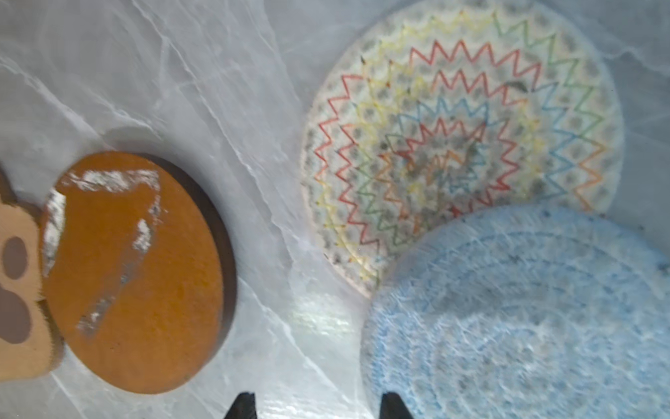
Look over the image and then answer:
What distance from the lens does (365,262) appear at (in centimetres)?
12.9

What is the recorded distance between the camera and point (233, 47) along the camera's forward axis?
5.53 inches

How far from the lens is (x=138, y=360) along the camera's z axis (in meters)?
0.157

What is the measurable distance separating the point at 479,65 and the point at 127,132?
0.154 m

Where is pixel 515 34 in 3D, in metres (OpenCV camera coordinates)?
(0.058, -0.053, 0.113)

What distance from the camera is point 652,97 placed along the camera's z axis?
0.108 meters

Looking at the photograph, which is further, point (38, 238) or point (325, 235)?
point (38, 238)

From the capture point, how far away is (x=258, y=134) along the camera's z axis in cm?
14.1

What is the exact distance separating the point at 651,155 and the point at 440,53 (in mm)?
72

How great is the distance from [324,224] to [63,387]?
0.190m

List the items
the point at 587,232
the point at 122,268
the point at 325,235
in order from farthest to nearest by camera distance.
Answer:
1. the point at 122,268
2. the point at 325,235
3. the point at 587,232

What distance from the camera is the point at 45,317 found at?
17.7 centimetres

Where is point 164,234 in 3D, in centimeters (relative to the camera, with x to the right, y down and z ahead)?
(-7.5, 1.0, 14.4)

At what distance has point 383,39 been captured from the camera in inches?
4.81

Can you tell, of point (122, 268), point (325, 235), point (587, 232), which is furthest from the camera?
point (122, 268)

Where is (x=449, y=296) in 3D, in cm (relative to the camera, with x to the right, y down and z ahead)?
(3.9, 2.8, 11.5)

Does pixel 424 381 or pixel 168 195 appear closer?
pixel 424 381

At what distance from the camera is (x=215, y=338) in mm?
143

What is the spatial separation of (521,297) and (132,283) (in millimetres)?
162

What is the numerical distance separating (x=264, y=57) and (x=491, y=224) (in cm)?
10.5

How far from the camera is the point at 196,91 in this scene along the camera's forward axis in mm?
146

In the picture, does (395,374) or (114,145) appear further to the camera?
(114,145)

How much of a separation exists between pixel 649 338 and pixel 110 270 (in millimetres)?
211
